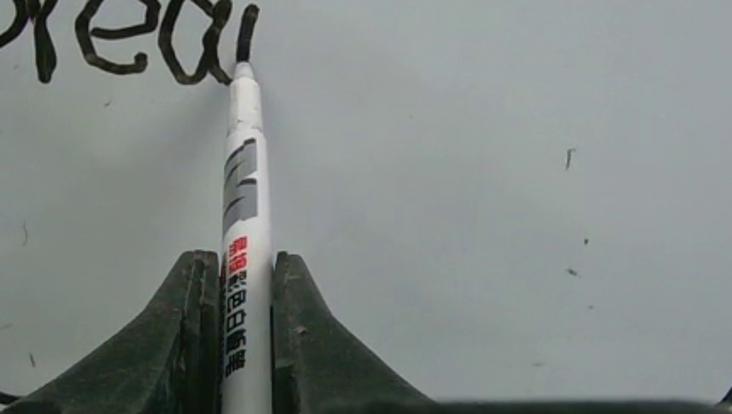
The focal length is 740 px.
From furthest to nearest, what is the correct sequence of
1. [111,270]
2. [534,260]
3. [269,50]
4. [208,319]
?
[534,260]
[111,270]
[269,50]
[208,319]

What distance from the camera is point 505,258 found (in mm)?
245

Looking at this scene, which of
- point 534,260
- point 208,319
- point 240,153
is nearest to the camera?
point 208,319

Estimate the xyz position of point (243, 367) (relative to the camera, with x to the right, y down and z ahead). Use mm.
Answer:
(-19, 25, 114)

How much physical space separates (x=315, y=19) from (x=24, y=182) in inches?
3.79

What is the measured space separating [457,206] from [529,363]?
8.3 cm

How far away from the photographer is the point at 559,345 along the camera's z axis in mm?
276

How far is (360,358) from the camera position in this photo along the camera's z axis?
0.092 metres

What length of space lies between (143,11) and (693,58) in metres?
0.148

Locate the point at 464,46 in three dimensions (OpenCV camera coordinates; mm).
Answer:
(25, -42, 197)

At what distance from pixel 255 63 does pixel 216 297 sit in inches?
3.33

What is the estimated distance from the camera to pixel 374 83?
19.9cm

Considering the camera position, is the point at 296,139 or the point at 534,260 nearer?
the point at 296,139

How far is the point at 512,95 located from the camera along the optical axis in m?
0.208

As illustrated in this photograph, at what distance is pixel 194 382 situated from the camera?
0.306 feet

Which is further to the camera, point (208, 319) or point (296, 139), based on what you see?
point (296, 139)

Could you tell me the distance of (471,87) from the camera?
205 millimetres

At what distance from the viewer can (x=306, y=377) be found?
0.276 ft

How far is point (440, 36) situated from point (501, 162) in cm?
4.6

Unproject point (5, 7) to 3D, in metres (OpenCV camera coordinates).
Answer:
(-0.089, -0.049, 0.171)

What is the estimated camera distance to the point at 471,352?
27.1 cm

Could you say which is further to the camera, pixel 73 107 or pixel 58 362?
pixel 58 362

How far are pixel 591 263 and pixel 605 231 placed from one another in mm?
13
